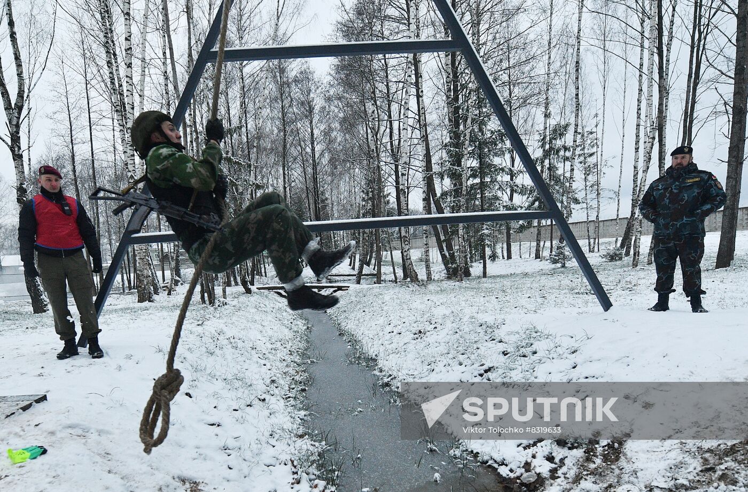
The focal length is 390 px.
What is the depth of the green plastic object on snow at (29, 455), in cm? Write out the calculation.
Endpoints: (7, 456), (47, 451)
Real size ≈ 27.8 cm
Size in pixels = √((47 − 7)² + (456 − 451)²) = 40 px
Depth = focal length × real size / size in pixels = 390 × 27.8 / 40 = 271.1 cm
